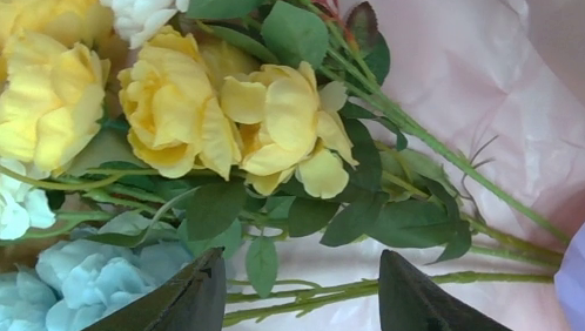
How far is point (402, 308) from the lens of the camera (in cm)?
11.0

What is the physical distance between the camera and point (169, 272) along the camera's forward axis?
23.9 centimetres

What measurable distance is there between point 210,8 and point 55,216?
11.9 cm

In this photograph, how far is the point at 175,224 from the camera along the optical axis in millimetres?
250

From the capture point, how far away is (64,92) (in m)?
0.190

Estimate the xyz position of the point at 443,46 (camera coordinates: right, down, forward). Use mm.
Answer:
(92, -72, 311)

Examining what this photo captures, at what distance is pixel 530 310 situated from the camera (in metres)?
0.375

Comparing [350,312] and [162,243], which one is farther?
[350,312]

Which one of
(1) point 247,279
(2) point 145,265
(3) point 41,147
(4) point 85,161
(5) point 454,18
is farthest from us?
(5) point 454,18

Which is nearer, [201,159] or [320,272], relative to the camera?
[201,159]

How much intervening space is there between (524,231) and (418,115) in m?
0.127

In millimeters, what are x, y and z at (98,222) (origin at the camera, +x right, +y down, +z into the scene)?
(-96, 28, 250)

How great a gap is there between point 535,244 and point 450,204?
0.345ft

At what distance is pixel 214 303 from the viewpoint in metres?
0.125

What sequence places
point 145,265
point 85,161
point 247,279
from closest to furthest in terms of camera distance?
point 85,161, point 145,265, point 247,279

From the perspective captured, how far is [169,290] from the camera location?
105mm

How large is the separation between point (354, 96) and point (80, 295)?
0.562 feet

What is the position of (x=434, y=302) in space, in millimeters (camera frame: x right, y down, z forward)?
(29, 28, 100)

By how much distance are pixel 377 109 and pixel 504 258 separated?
0.524 ft

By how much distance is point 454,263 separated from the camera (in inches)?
13.56

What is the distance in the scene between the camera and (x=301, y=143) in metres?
0.214

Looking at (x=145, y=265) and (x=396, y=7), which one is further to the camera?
(x=396, y=7)

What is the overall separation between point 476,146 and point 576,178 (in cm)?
9.3
